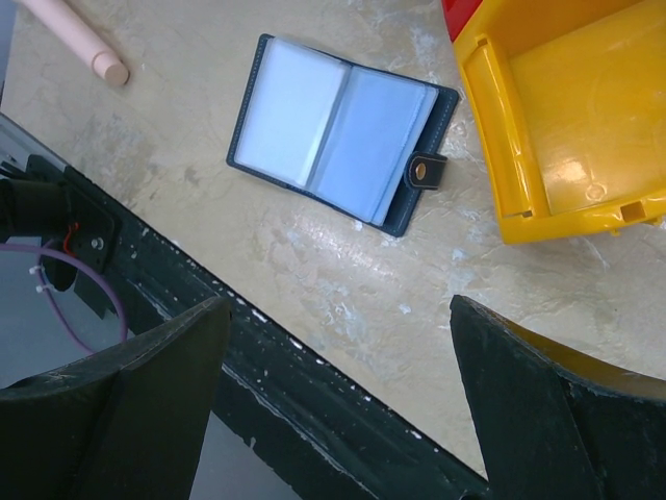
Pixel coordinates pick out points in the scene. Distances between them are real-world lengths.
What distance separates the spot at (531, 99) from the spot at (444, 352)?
17cm

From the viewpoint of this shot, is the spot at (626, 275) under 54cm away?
Yes

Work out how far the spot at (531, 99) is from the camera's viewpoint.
24cm

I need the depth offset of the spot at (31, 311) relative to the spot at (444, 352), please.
26cm

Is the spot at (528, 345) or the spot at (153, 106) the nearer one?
The spot at (528, 345)

